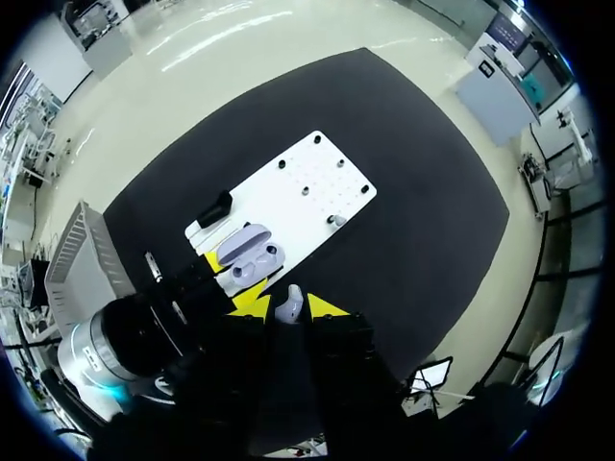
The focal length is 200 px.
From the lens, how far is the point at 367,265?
30.8 centimetres

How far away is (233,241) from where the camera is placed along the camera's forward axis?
0.154m

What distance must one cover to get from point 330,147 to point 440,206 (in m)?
0.252

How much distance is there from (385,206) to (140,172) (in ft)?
1.608

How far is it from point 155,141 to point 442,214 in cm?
62.4

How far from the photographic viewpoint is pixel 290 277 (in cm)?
30.0

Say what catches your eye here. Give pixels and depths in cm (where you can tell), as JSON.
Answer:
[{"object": "open case", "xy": [247, 254], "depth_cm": 16.2}, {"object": "small white earbud", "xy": [289, 307]}]

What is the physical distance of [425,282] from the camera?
30.5 centimetres

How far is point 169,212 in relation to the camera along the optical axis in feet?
1.028

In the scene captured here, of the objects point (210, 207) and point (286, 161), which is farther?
point (286, 161)

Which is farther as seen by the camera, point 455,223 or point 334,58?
point 334,58

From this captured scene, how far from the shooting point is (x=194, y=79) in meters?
0.383

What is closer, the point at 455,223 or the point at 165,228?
the point at 165,228

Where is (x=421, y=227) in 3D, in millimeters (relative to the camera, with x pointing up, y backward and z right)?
(-5, -324, 230)

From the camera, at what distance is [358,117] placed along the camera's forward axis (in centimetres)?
36.3

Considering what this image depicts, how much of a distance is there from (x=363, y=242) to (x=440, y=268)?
17.6 centimetres

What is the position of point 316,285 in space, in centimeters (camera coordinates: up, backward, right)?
(-9.4, -29.9, 3.1)

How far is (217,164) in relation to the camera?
13.09 inches
